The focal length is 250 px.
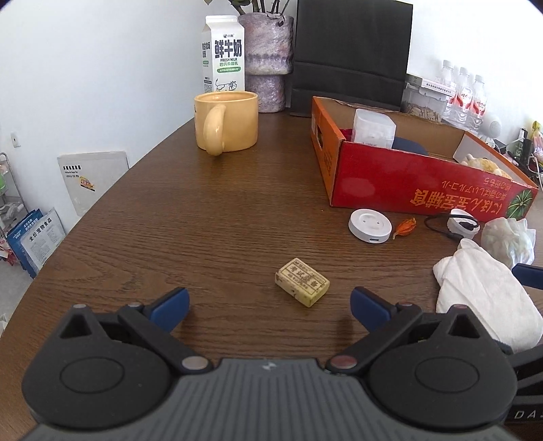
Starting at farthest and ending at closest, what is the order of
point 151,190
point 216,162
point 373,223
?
point 216,162
point 151,190
point 373,223

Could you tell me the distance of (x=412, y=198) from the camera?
0.763ft

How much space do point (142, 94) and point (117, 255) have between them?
66.9 centimetres

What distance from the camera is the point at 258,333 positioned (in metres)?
0.144

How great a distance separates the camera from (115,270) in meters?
0.174

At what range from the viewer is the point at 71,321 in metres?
0.067

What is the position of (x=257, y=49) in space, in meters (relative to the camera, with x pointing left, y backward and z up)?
(0.027, -0.437, 0.373)

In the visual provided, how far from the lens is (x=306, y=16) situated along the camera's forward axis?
39.3 centimetres

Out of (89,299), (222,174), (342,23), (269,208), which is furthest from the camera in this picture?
(342,23)

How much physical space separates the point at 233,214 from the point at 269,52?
411mm

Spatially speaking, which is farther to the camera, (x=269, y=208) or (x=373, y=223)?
(x=269, y=208)

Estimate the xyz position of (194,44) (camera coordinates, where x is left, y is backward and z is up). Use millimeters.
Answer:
(203, -532, 490)

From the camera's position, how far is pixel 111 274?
0.170 metres

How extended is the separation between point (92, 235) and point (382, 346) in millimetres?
252

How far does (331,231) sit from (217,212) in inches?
4.23

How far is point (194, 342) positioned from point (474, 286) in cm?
20.5

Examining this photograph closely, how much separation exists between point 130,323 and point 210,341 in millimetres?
73

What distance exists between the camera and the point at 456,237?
219 millimetres

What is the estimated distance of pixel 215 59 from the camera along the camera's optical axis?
41.3 cm

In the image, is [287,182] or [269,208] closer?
[269,208]

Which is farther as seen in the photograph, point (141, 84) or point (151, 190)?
point (141, 84)

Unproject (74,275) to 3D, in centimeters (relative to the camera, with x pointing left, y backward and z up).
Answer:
(16.5, -16.4, -4.1)

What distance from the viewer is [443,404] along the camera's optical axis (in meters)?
0.036
